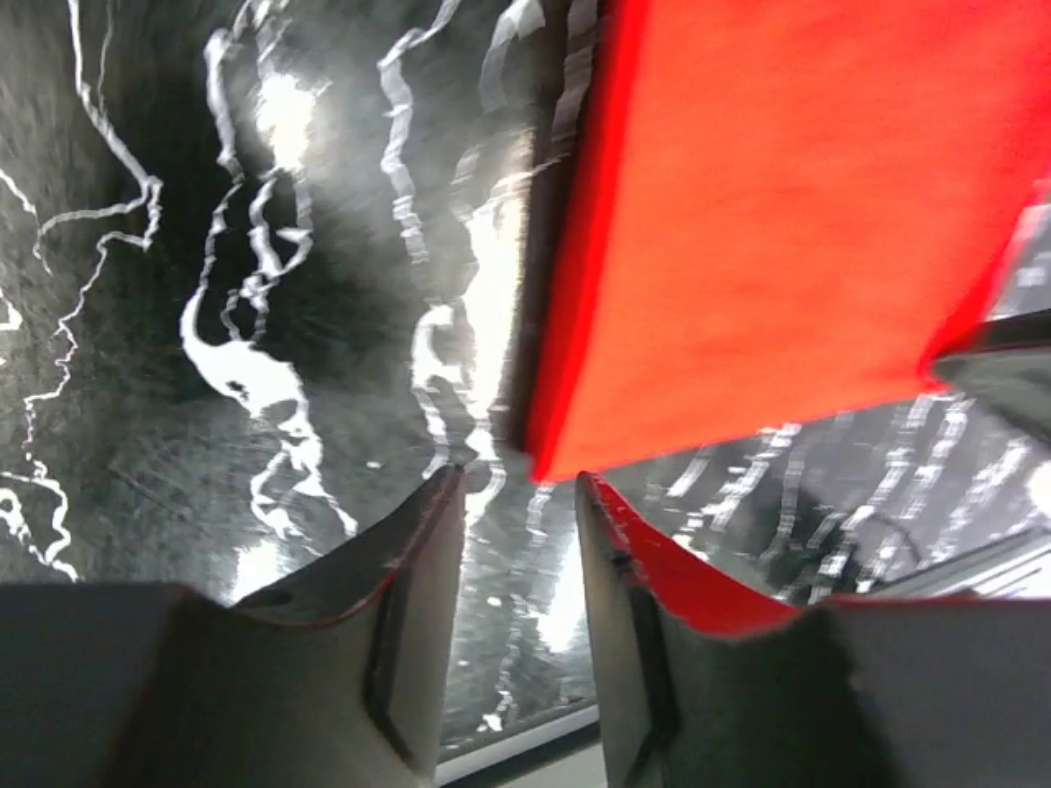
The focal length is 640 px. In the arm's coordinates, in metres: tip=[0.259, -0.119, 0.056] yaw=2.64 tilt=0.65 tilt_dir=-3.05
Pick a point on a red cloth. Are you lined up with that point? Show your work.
Red cloth: at (812, 171)
Going straight down, the gripper lands at: (439, 401)
Error right in the image ≈ 0.121 m
Error up in the image ≈ 0.056 m
Image right, in the arm's axes = (cos(yaw), sin(yaw)) = (cos(2.64), sin(2.64)) = (-0.877, 0.481)
Image up, in the arm's axes = (-sin(yaw), cos(yaw)) = (-0.481, -0.877)
Move = error right · image right + error up · image up = 0.121 · (-0.877, 0.481) + 0.056 · (-0.481, -0.877) = (-0.133, 0.009) m
Target = tip + move = (0.259, -0.119) + (-0.133, 0.009) = (0.126, -0.110) m
Distance to move = √((-0.133)² + 0.009²) = 0.133 m
Lined up (within 0.02 m)? 0.133 ≥ 0.02, so no
